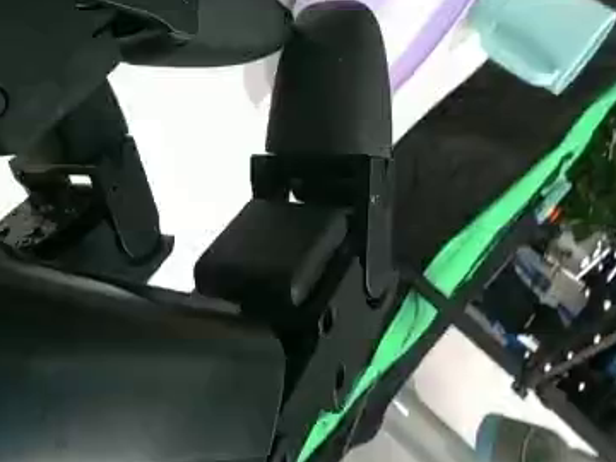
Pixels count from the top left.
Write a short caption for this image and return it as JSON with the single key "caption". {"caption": "Close-up of a black gripper above a white surface, beside a bright green strip"}
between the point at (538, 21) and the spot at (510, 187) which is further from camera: the spot at (510, 187)
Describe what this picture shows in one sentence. Black gripper parts fill the left and centre of the view over a white surface, with a curved purple object and a pale teal object near the top, a bright green strip running diagonally, and a cluttered background on the right.
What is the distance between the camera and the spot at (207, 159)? approximately 35.3 cm
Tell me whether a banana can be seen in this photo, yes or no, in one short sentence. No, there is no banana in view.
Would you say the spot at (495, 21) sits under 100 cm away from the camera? yes
